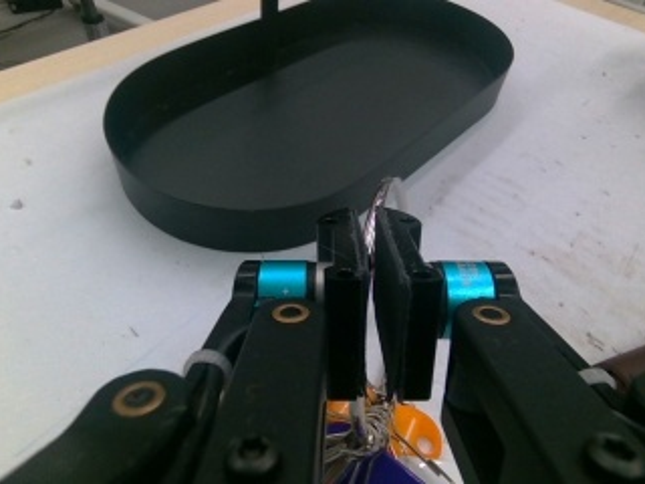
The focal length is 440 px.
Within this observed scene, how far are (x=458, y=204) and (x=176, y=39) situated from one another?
0.880 feet

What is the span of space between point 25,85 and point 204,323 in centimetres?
24.7

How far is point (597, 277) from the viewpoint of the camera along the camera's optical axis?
0.218 metres

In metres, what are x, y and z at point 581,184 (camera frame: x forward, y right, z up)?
(0.264, 0.158, 0.035)

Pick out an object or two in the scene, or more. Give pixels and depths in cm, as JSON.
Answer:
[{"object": "black oval tray", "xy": [202, 216], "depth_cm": 19.4}]

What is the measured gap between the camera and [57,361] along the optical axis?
0.561ft

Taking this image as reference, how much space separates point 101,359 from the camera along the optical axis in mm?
173

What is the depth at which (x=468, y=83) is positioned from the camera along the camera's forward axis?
1.075ft

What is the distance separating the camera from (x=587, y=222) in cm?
24.3

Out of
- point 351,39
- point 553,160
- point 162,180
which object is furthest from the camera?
point 351,39

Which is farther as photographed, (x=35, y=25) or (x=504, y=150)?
(x=35, y=25)

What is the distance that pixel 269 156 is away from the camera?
0.844 ft

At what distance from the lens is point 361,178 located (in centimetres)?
21.0

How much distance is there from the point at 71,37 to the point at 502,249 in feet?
5.870

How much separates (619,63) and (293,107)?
296mm

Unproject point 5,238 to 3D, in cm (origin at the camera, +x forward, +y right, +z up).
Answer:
(20.7, -15.0, 0.1)

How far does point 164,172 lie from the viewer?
9.51 inches

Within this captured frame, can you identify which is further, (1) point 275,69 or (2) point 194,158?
(1) point 275,69
